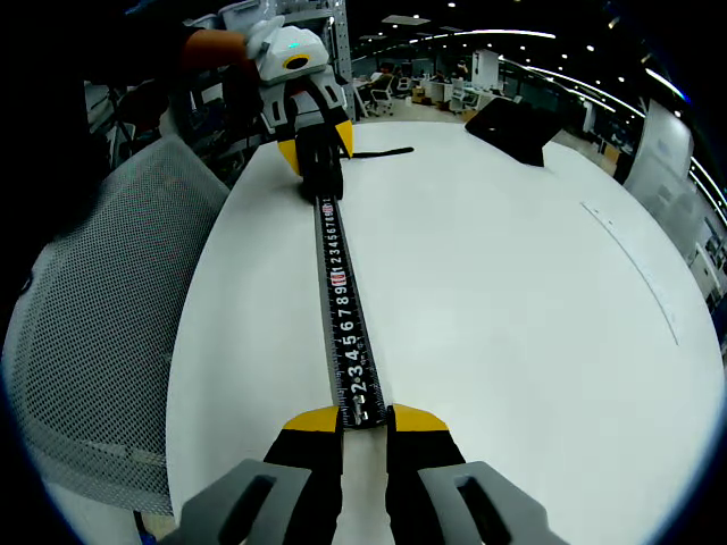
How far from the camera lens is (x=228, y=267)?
0.676 ft

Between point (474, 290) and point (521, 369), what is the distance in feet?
0.235

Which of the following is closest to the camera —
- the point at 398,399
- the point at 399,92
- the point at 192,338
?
the point at 398,399

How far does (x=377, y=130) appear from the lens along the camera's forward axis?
0.443 m

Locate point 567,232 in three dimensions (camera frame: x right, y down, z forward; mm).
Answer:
(249, -69, 216)

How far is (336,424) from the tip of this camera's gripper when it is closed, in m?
0.042

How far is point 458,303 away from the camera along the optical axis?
16.7 cm

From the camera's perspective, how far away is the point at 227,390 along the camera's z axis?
0.134m

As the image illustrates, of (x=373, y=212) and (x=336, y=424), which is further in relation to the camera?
(x=373, y=212)

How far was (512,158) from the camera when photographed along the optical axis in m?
0.347

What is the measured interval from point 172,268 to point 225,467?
23.4 cm

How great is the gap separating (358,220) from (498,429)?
214mm

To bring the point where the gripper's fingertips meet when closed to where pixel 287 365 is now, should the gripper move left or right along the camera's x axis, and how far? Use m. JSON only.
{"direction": "left", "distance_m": 0.055}

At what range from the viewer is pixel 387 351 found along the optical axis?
5.85 inches

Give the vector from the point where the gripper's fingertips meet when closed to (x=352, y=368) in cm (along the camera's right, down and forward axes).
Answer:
(-1.2, -1.6, 0.5)

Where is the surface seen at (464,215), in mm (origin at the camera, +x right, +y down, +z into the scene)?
(103, -77, 232)

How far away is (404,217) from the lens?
0.765ft

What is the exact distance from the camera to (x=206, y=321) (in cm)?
16.8

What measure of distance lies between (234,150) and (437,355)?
1.262 m

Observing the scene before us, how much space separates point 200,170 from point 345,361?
392 mm

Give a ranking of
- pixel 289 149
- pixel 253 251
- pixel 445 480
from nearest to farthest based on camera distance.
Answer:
1. pixel 445 480
2. pixel 253 251
3. pixel 289 149

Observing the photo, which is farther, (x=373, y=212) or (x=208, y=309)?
(x=373, y=212)

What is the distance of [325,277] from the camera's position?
0.179 meters

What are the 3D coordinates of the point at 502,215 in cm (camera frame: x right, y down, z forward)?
(15.3, -8.2, 23.2)

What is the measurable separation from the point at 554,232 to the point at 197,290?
0.392 meters

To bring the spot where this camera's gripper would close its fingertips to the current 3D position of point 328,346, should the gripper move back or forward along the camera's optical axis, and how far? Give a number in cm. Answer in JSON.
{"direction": "forward", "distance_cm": 2.6}
